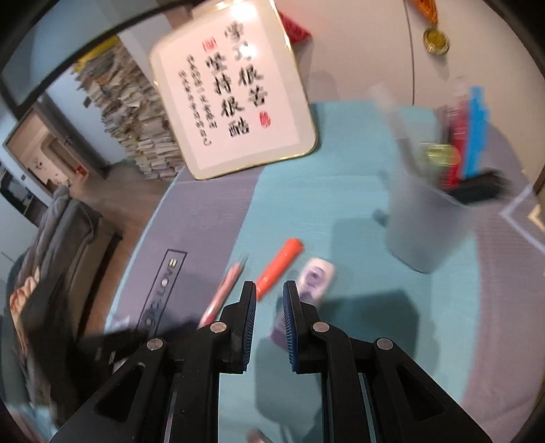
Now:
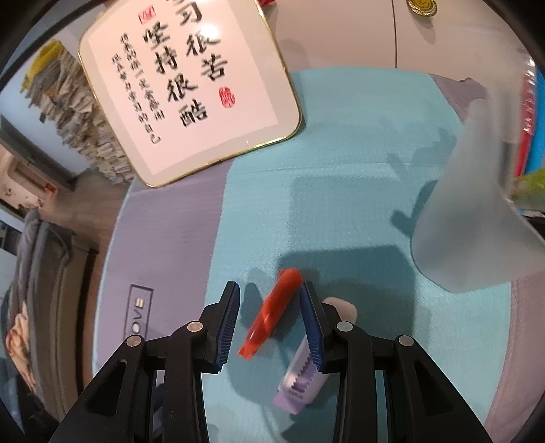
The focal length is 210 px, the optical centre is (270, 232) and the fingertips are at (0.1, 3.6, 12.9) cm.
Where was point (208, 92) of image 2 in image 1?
[252, 113]
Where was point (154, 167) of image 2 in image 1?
[202, 164]
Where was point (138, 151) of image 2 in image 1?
[191, 149]
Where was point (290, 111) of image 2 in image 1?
[309, 134]
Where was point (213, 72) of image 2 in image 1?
[256, 100]
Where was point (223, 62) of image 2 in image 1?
[264, 93]
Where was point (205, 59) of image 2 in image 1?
[251, 89]
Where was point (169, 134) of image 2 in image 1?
[218, 140]
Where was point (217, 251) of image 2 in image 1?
[243, 230]
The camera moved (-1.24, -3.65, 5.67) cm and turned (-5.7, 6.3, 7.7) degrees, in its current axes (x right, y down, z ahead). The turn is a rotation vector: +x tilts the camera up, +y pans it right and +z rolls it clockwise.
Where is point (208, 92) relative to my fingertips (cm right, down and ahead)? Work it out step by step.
Same point in image 1: (252, 113)
Lens distortion: too large to triangulate
Depth by eye ≈ 15.0 cm
Right of the camera ≈ -5.5 cm
Down from the camera ≈ -12.4 cm
From the fingertips = (right, down, depth) - fingertips = (-5.5, -12.4, 15.0) - (0.1, 3.6, 12.9) = (-5.6, -16.0, 2.1) cm
Would closing now pinch that exact spot? no
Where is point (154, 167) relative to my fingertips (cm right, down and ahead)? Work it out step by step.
Same point in image 1: (202, 164)
Lens distortion: too large to triangulate
Depth by eye ≈ 19.8 cm
Right of the camera ≈ -12.9 cm
Down from the camera ≈ -7.2 cm
From the fingertips = (right, down, depth) - fingertips = (-12.9, -7.2, 19.8) - (0.1, 3.6, 12.9) = (-13.0, -10.8, 6.9) cm
Would closing now pinch that exact spot? no
